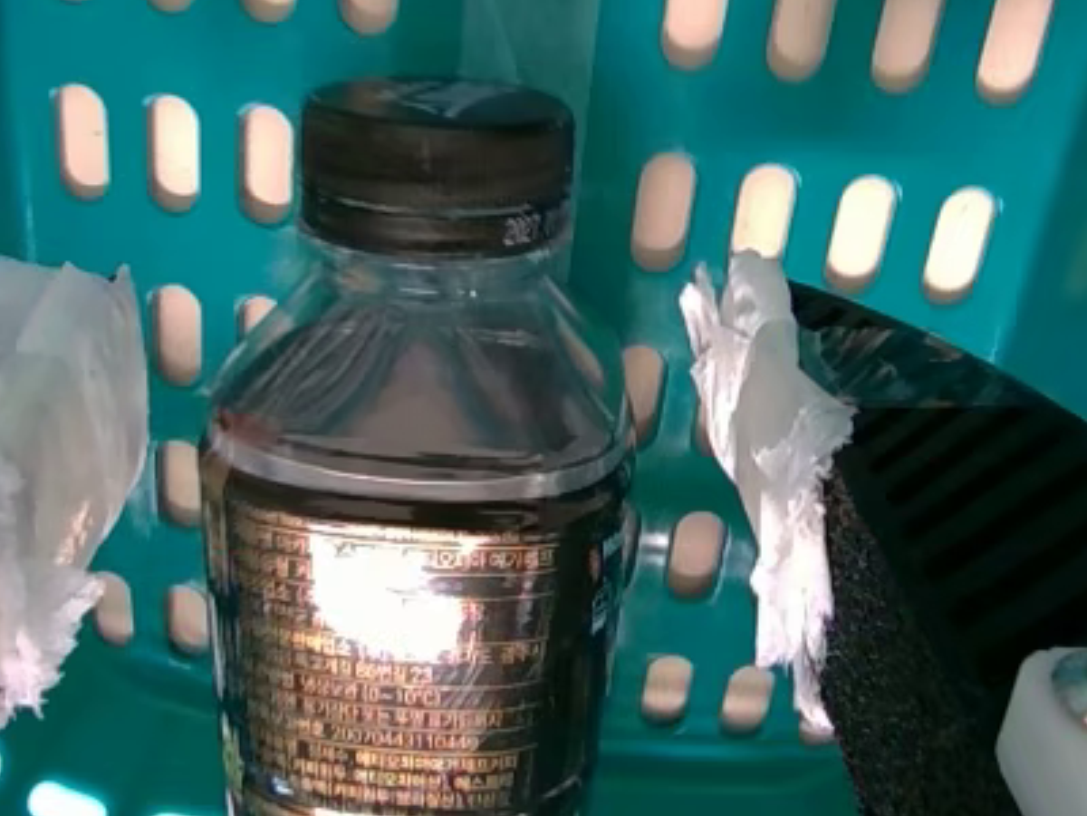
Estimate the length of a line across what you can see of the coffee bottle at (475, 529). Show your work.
Actual size ≈ 6.3 cm
Edge pixels: (205, 529), (631, 529)
Apparent size = 631 − 205 = 426 px
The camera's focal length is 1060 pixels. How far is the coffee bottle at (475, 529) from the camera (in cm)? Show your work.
Distance = focal length × actual size ÷ apparent size = 1060 × 6.3 ÷ 426 = 15.7 cm
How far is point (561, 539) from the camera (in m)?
0.146
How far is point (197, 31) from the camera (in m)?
0.191
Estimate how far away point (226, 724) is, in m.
0.169
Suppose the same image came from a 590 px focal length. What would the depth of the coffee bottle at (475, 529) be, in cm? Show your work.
Distance = focal length × actual size ÷ apparent size = 590 × 6.3 ÷ 426 = 8.7 cm
